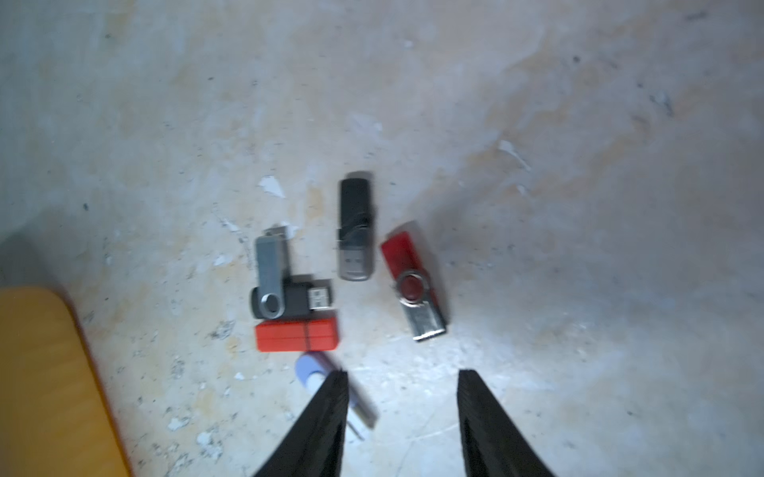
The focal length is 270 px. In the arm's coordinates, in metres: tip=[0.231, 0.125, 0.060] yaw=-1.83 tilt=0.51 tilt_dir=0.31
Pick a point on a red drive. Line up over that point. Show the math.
Red drive: at (415, 292)
Spot straight below the gripper: (426, 332)
Gap right in the image ~ -0.006 m
Gap up in the image ~ 0.020 m
Image right, in the arm's axes = (cos(yaw), sin(yaw)) = (cos(-1.83), sin(-1.83)) = (-0.256, -0.967)
Image up, in the arm's axes = (-sin(yaw), cos(yaw)) = (0.967, -0.256)
Move = gap right * image right + gap up * image up = -0.006 * (-0.256, -0.967) + 0.020 * (0.967, -0.256) = (0.021, 0.001) m
New position = tip + move = (0.231, 0.125) + (0.021, 0.001) = (0.252, 0.126) m
Length of the move = sqrt(0.021**2 + 0.001**2) = 0.021 m
Lined up before moving (within 0.02 m)? 0.021 >= 0.02, so no
